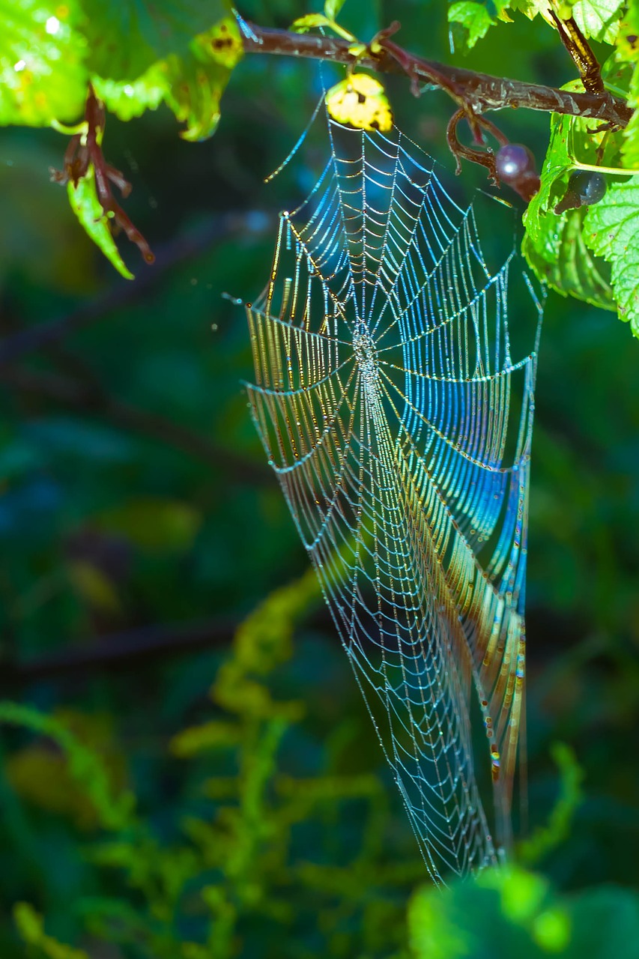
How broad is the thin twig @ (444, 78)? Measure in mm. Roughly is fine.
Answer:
6 mm
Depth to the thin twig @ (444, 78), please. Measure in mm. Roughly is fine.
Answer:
335 mm
